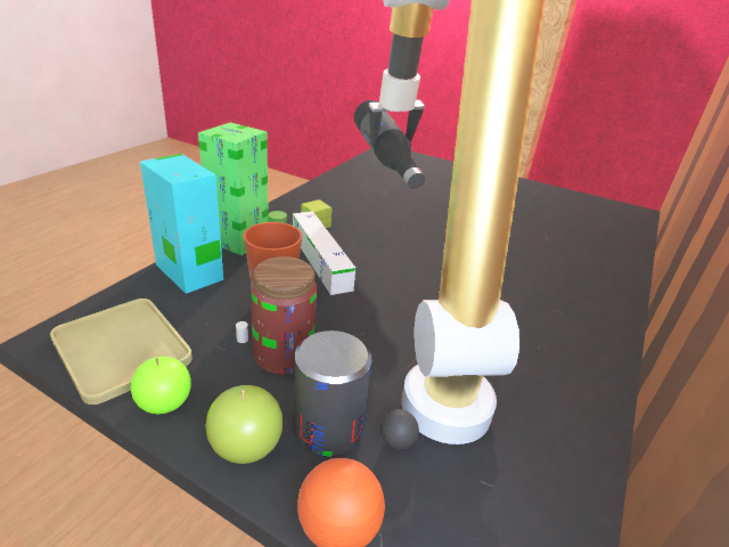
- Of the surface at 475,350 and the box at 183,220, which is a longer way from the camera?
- the box at 183,220
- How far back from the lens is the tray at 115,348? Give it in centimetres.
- 60.3 cm
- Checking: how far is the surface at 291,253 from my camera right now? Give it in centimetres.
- 63.9 cm
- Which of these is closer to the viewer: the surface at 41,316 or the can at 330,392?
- the can at 330,392
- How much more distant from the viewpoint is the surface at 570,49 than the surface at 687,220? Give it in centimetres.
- 172.0 cm
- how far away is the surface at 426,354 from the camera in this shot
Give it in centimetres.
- 50.4 cm
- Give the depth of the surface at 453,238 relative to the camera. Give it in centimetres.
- 47.0 cm
